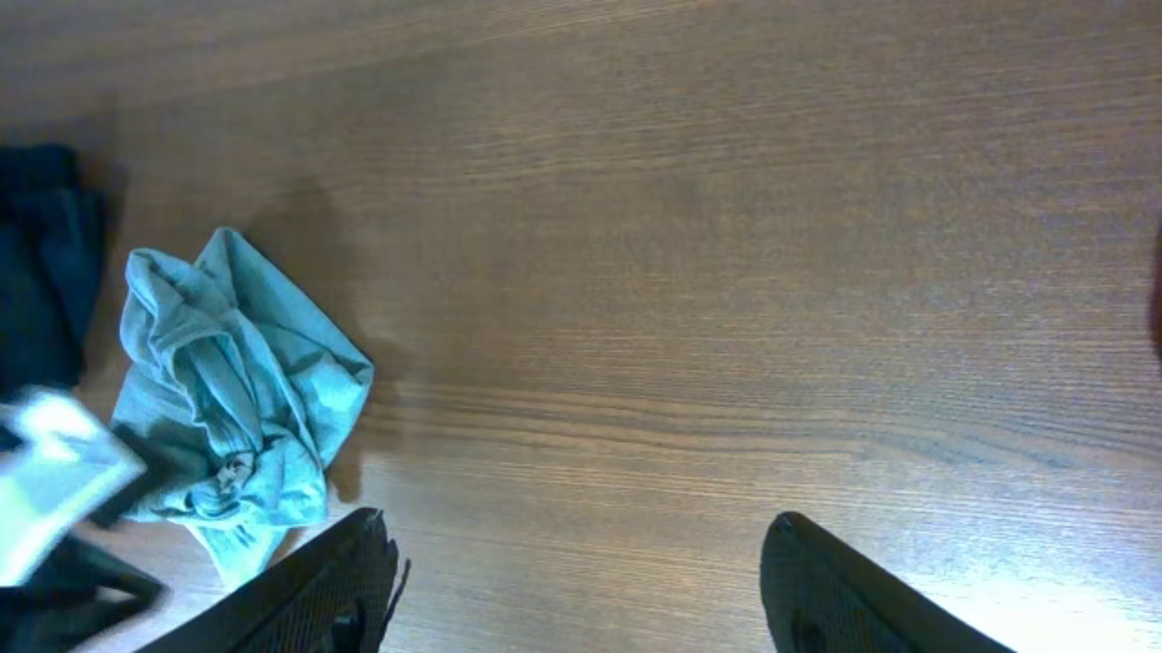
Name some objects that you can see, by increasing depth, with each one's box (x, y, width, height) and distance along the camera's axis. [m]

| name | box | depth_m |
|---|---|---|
| light blue cloth | [113, 229, 261, 359] | 0.400 |
| dark navy cloth | [0, 145, 103, 252] | 0.483 |

